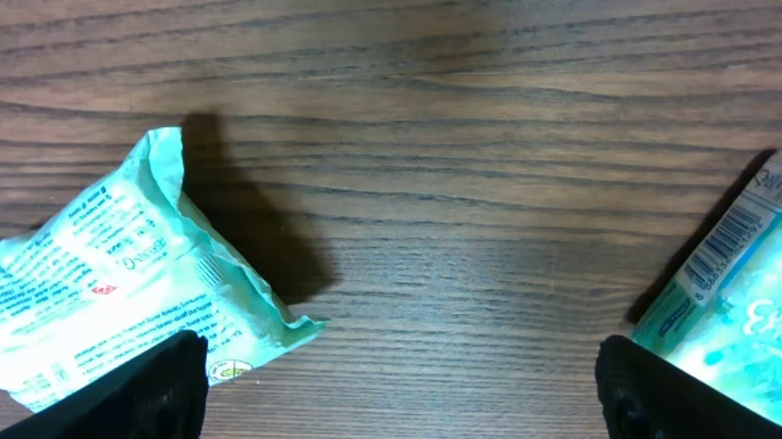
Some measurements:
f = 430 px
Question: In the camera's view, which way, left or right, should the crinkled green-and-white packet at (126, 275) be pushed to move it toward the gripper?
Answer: right

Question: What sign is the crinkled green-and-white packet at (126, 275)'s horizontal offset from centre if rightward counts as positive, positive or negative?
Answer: negative

